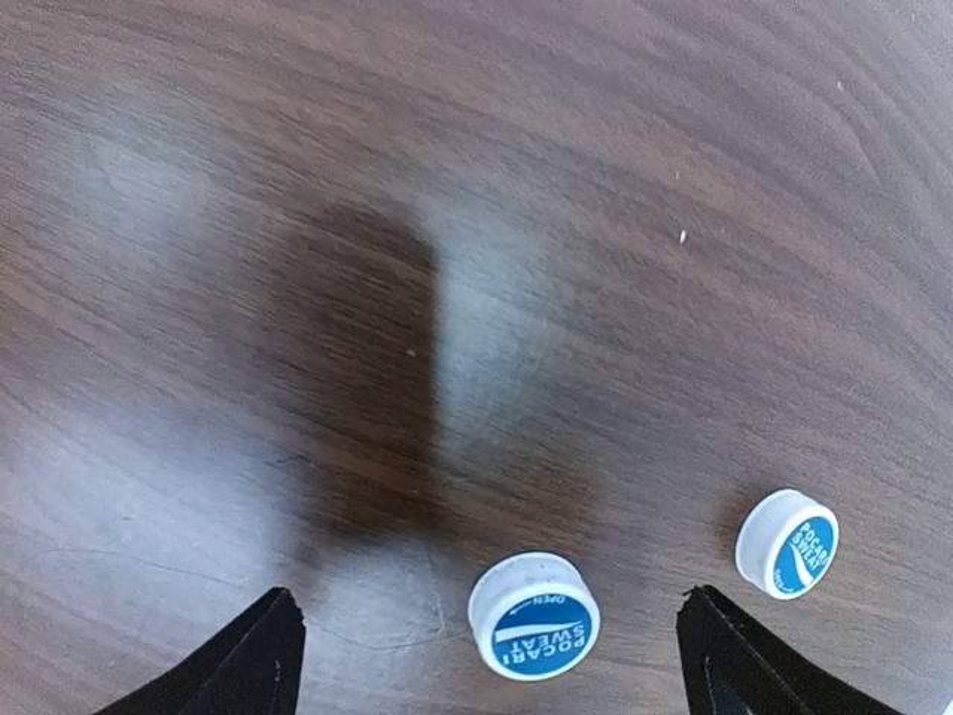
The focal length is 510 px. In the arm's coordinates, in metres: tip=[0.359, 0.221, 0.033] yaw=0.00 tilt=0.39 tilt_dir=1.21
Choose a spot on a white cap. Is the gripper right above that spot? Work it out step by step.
White cap: pixel (533, 611)
Going straight down, the gripper lands at: (482, 589)
Gap right in the picture ≈ 0.011 m
Gap up in the picture ≈ -0.004 m
Picture right, in the arm's axes = (cos(yaw), sin(yaw)) = (cos(0.00), sin(0.00)) = (1.000, 0.000)
Picture up, in the arm's axes = (-sin(yaw), cos(yaw)) = (0.000, 1.000)
Move = gap right × picture right + gap up × picture up = 0.011 × (1.000, 0.000) + (-0.004) × (0.000, 1.000) = (0.011, -0.004) m
New position = tip + move = (0.359, 0.221) + (0.011, -0.004) = (0.370, 0.217) m
Distance to move = √(0.011² + (-0.004)²) = 0.012 m
Lined up (within 0.02 m)? 0.012 < 0.02, so yes
